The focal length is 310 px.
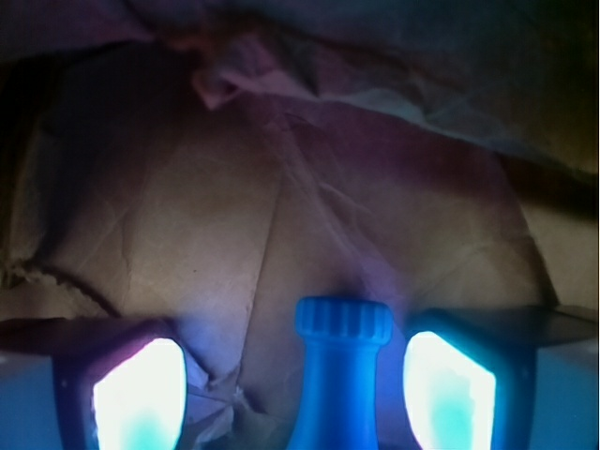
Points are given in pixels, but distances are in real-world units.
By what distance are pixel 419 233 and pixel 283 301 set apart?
0.135ft

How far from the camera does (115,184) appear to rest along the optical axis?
79mm

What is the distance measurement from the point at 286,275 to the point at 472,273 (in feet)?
0.17

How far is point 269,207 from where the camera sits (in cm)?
8.1

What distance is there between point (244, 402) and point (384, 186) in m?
0.07

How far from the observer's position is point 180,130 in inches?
3.24

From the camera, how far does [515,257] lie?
3.37 inches

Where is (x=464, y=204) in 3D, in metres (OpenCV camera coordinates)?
(0.050, -0.007, 0.085)

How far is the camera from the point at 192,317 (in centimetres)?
8.1

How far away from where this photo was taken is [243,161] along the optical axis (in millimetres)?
84

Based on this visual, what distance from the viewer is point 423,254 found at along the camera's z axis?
0.277 ft

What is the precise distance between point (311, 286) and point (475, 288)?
0.154 feet

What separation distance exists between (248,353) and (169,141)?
61 millimetres

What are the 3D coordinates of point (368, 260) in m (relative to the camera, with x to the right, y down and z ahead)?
(0.023, 0.008, 0.084)

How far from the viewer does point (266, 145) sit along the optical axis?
85mm

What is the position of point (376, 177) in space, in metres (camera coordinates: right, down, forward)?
(0.025, -0.014, 0.084)

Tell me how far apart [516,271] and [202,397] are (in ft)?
0.31

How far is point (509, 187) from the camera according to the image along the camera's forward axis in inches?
3.35
